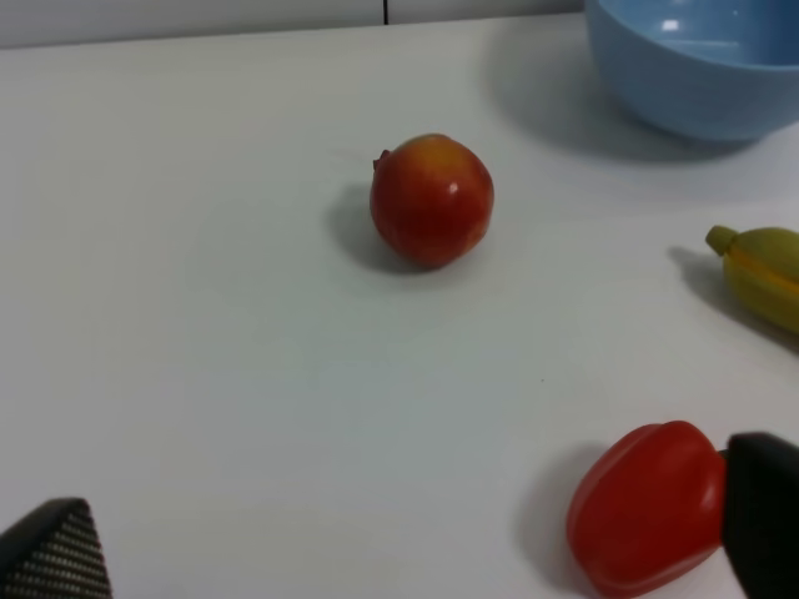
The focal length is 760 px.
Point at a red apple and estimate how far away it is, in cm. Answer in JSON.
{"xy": [432, 199], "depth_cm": 42.4}
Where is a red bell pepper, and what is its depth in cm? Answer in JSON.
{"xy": [646, 507], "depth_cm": 31.0}
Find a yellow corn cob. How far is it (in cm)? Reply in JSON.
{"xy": [760, 271], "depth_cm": 41.4}
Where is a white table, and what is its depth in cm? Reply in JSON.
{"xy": [224, 362], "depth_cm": 41.6}
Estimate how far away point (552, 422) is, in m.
0.39
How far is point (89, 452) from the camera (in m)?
0.38
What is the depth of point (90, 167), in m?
0.52
